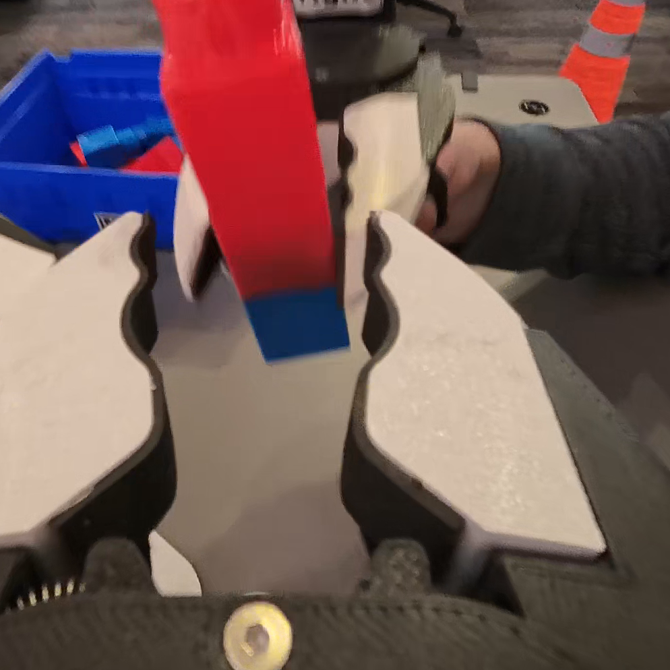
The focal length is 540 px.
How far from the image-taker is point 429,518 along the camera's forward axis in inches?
2.75

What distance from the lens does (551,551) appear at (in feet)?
0.22

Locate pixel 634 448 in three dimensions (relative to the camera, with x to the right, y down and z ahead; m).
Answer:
(0.038, 0.014, 0.080)

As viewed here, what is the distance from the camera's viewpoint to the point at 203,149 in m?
0.12

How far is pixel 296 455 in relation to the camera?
392 millimetres

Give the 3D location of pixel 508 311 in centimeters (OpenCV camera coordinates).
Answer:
(2.9, -0.5, 10.0)

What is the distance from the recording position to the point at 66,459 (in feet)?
0.22

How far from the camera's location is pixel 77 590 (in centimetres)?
6.8

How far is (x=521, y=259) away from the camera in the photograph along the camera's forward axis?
0.37 m

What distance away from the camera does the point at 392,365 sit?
0.285 ft

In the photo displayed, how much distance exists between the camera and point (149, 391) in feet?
0.25

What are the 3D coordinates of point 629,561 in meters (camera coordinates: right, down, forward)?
(0.031, 0.024, 0.068)
